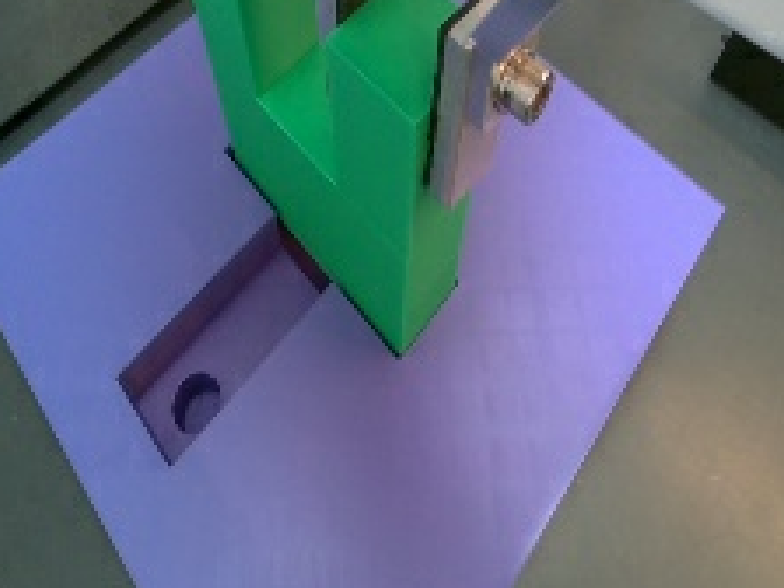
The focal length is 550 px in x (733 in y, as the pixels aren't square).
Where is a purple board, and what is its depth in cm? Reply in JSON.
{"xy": [351, 509], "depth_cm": 17.7}
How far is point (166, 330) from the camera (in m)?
0.205
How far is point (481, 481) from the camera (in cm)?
18.0
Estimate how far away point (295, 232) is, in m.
0.219
